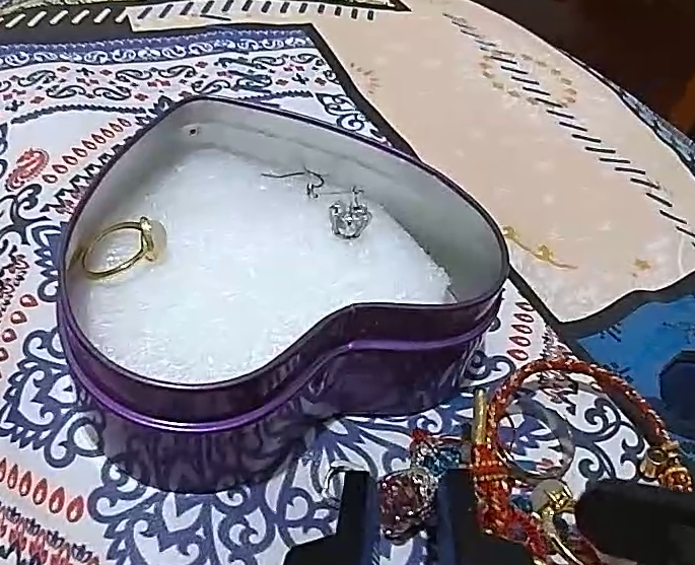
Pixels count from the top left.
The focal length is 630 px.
> Out of the point at column 134, row 249 and the point at column 605, row 320, which is closer in? Answer in a sentence.
The point at column 134, row 249 is closer.
> Farther one, the point at column 9, row 190 or the point at column 676, row 239? Answer in a sentence.
The more distant is the point at column 676, row 239.
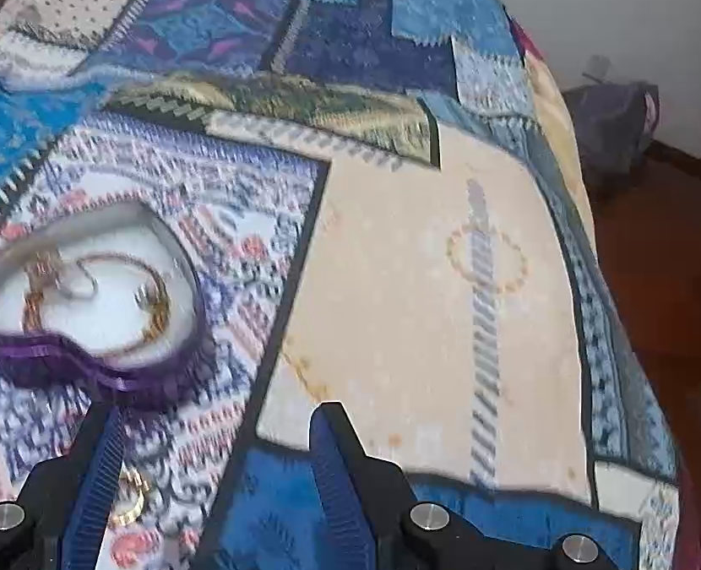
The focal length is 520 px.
> Out of the point at column 417, row 263 and the point at column 464, row 120, which is closer in? Answer in a sentence.
The point at column 417, row 263 is closer.
> Farther one, the point at column 86, row 250 or the point at column 547, row 241? Answer in a sentence.
The more distant is the point at column 547, row 241.
